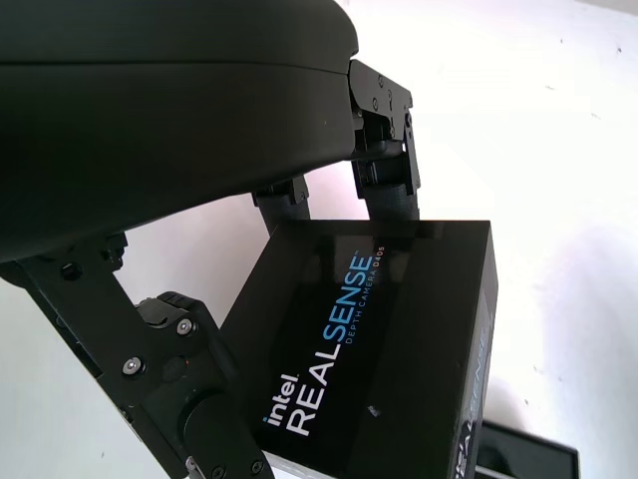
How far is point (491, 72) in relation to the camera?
1.073 ft

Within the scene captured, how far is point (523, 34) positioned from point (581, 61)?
2.10 inches

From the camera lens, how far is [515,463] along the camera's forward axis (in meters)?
0.204

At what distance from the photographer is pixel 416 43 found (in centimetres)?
34.7

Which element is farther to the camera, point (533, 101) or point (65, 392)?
point (533, 101)

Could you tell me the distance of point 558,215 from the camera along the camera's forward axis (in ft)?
0.873

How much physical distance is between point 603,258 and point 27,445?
36.0cm

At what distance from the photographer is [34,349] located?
0.232 metres

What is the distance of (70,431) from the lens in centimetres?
21.5

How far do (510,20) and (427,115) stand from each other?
135 mm

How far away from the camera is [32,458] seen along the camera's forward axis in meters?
0.210

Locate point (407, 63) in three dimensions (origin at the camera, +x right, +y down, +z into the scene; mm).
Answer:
(77, -150, 338)

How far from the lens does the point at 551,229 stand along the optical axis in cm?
26.2

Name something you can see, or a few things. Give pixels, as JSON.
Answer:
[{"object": "box", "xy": [527, 454]}]

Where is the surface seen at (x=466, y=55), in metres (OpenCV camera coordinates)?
(0.128, -0.156, 0.336)

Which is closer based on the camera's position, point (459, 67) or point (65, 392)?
point (65, 392)

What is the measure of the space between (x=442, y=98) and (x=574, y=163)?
0.363 ft
